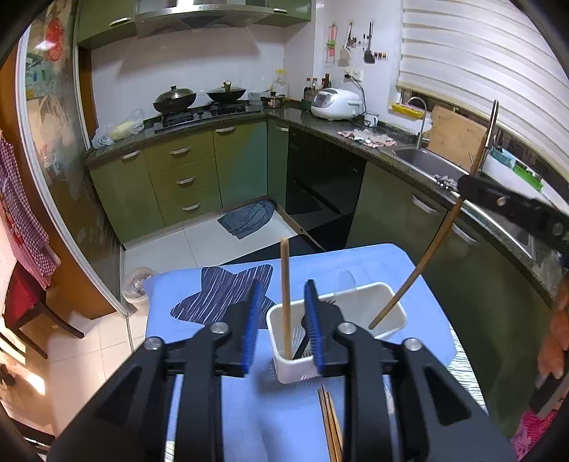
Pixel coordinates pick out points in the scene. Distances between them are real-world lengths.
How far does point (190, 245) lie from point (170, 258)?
0.18 meters

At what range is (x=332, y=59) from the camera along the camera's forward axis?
1276 mm

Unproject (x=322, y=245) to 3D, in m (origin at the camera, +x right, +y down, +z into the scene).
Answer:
(0.255, 0.075, 1.373)

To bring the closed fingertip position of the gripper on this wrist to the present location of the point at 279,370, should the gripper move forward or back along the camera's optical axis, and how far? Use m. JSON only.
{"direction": "forward", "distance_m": 0.083}

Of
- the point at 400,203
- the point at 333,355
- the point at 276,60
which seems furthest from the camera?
the point at 276,60

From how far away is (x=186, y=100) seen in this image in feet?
3.88

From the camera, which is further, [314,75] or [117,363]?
[314,75]

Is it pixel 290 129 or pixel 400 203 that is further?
pixel 290 129

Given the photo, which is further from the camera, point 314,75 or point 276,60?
point 276,60

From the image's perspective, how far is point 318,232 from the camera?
137.5cm

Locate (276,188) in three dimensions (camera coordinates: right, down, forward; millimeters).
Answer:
(-46, -349, 1674)

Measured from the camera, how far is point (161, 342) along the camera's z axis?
0.208 ft

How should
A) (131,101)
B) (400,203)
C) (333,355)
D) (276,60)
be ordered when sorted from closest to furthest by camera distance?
(333,355) < (400,203) < (131,101) < (276,60)

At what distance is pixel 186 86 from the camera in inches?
53.59

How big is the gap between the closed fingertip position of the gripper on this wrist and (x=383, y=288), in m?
0.15

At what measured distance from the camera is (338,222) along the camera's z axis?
1.16 metres

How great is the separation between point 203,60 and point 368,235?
1799 millimetres

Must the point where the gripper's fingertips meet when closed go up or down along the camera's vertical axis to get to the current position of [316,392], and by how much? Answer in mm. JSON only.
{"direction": "down", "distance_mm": 204}

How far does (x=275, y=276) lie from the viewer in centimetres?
43.3

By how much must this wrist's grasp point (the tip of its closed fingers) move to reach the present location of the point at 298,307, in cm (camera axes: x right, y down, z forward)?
(1.8, 4.2, 8.8)

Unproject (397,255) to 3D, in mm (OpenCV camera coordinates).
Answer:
(282, 54, 481)

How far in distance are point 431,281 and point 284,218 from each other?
1.21m

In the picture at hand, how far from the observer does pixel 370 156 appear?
0.80 m

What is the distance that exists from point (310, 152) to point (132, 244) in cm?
146.4

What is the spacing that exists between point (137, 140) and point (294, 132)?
3.163 feet

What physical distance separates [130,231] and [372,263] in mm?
1602

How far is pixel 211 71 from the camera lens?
4.550 feet
